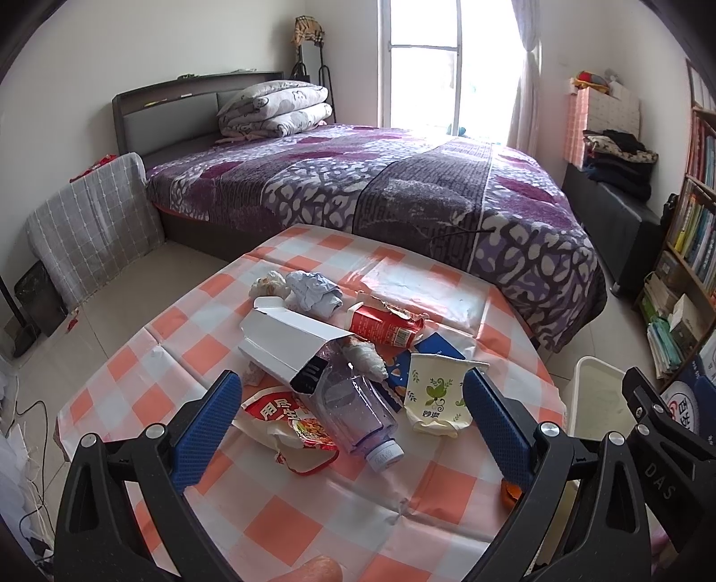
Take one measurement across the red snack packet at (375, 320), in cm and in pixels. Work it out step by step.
Physical span ≈ 9.1 cm
Edge pixels: (348, 310), (417, 336)
Span in pixels = sqrt((417 - 348)^2 + (336 - 310)^2) = 74 px
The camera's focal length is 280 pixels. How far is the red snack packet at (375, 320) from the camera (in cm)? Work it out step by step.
Distance = focal length * physical span / span in pixels = 280 * 9.1 / 74 = 34.4 cm
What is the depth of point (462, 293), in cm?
42.8
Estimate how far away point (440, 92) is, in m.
1.904
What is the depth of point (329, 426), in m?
0.241
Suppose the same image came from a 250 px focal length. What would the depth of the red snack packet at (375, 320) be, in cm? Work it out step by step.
Distance = focal length * physical span / span in pixels = 250 * 9.1 / 74 = 30.7 cm
